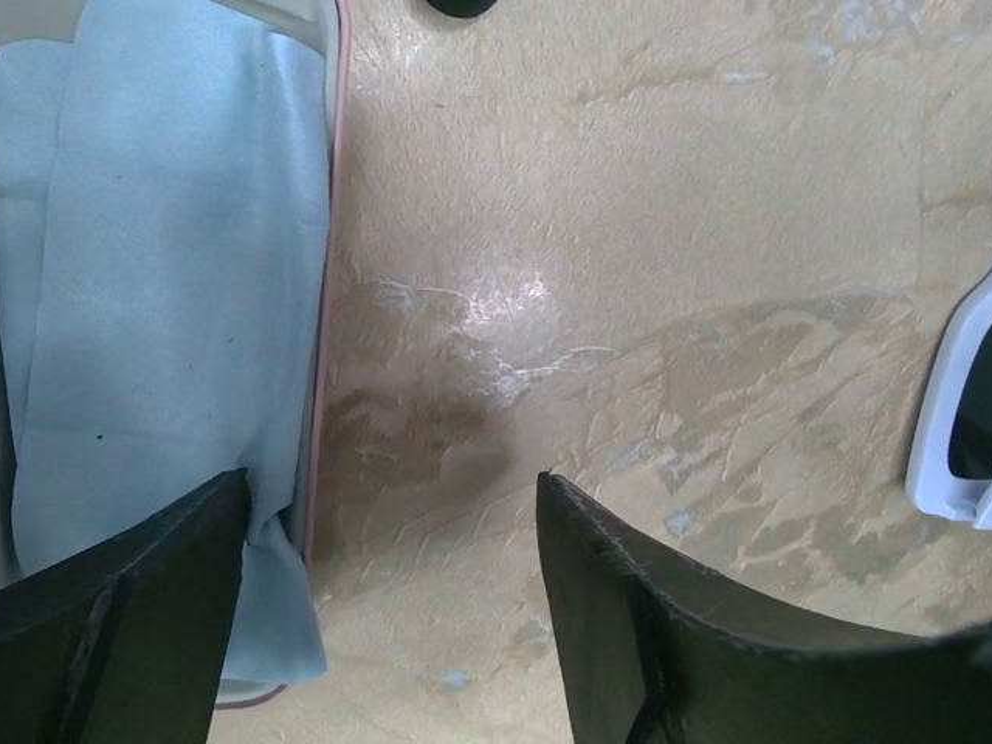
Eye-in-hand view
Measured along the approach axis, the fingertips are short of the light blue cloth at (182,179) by 3.1 cm.
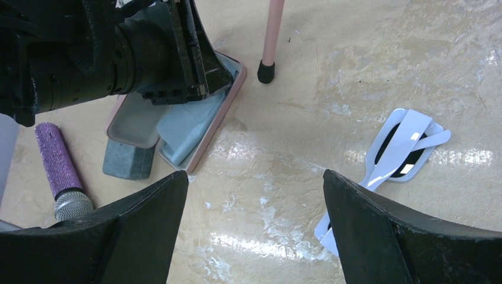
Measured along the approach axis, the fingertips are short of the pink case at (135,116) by 16.3 cm.
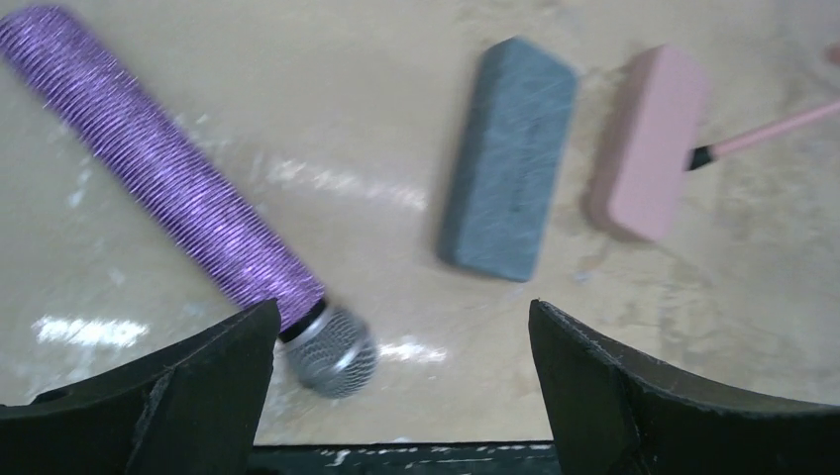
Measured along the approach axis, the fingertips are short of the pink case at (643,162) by 19.7 cm.
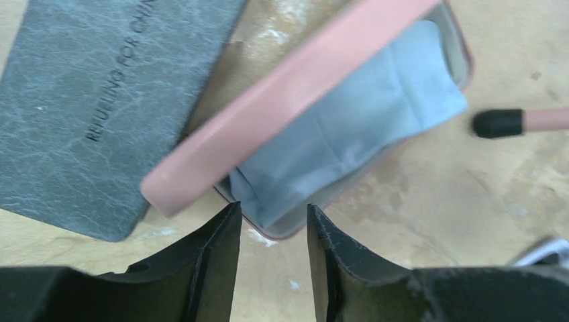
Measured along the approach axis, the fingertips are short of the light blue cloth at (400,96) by 6.4 cm.
